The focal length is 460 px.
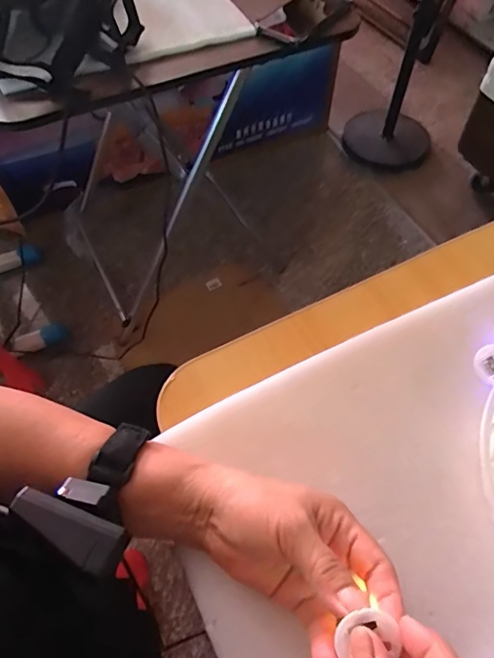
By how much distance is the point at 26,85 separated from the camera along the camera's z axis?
0.648 m

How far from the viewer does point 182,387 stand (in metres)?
0.396

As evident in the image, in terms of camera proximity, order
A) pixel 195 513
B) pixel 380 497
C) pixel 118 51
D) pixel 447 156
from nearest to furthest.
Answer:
pixel 195 513 < pixel 380 497 < pixel 118 51 < pixel 447 156

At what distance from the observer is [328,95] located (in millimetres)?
1546

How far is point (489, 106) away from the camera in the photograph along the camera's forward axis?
131.3 centimetres

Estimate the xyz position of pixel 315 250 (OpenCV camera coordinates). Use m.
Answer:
(0.217, -0.247, 1.468)

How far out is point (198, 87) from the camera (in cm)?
131.5

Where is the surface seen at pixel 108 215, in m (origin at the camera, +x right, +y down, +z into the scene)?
(-0.419, -0.342, 1.428)

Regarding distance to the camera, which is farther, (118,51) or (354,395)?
(118,51)

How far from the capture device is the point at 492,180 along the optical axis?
1446mm

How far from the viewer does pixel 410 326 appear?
0.382 meters

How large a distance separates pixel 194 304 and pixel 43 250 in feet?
1.510

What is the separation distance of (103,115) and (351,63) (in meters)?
1.136

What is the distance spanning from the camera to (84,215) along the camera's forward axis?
1384mm

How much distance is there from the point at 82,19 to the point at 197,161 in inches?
11.99

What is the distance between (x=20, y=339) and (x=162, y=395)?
3.260ft

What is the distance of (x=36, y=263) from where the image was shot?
1.351 meters

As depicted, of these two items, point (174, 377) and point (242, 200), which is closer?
point (174, 377)

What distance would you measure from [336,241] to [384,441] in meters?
1.202

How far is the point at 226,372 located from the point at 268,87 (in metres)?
1.242

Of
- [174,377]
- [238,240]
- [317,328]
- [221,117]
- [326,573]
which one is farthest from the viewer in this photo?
[238,240]

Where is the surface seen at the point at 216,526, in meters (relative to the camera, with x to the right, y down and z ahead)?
(-0.019, 0.122, 0.280)
